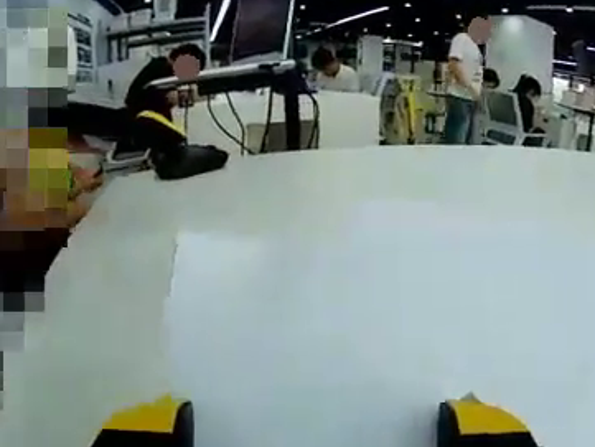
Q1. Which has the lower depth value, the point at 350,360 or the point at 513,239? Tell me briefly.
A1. The point at 350,360 is closer to the camera.

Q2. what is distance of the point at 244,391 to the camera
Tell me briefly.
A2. I'd say 12.7 centimetres.

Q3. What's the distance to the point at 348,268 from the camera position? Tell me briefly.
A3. 21.2 centimetres from the camera.

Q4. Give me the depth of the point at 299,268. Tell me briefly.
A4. I'd say 20.8 centimetres.

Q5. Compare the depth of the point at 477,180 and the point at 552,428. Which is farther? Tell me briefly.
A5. I think the point at 477,180.

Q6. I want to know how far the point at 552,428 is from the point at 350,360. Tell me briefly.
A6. Around 10.7 centimetres.

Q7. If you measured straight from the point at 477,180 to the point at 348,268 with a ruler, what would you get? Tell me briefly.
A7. About 31.2 centimetres apart.

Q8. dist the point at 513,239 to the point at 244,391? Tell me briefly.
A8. Somewhere around 27.0 centimetres.

